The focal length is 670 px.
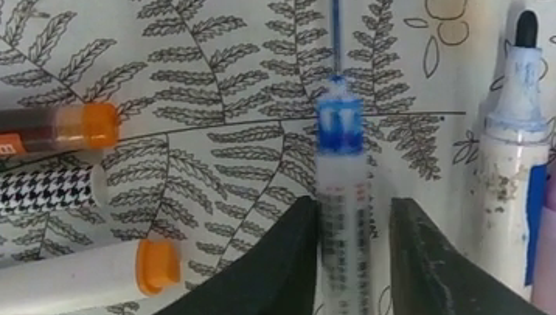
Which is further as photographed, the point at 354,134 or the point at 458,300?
the point at 354,134

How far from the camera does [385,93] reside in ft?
0.48

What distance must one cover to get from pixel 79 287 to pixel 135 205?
0.02 metres

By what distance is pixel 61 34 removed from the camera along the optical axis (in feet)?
0.48

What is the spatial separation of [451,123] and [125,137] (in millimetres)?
72

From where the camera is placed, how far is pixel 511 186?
135 millimetres

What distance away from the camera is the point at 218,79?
0.15 m

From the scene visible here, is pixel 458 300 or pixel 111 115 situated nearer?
pixel 458 300

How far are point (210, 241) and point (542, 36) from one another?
0.09 meters

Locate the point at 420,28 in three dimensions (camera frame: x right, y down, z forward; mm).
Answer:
(31, -28, 142)

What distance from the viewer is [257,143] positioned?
0.494ft

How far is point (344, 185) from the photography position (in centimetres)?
14.3

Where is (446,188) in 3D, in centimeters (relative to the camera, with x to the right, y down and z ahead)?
(3.9, 0.7, 15.0)

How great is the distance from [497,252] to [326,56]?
56 mm

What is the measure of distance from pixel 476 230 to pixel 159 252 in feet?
0.23

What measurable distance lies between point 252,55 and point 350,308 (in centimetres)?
6.0

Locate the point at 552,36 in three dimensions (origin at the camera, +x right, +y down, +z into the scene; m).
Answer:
(0.060, -0.027, 0.141)

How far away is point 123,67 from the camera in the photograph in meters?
0.15

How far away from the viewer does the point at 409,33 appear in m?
0.14

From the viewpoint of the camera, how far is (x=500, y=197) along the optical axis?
0.449ft
